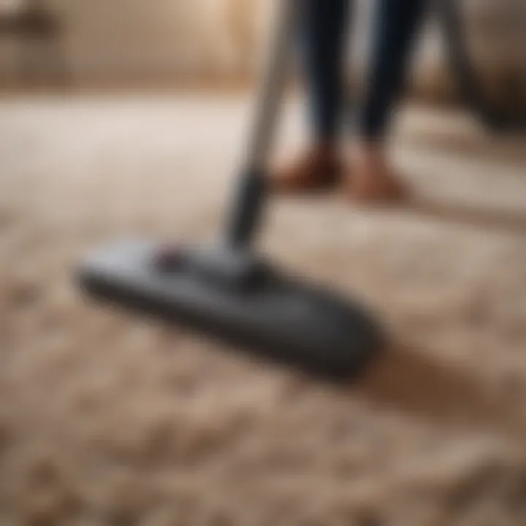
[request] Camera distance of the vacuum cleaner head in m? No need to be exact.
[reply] 1.04 m from the camera.
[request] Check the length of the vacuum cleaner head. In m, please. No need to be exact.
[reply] Maybe 0.27 m.
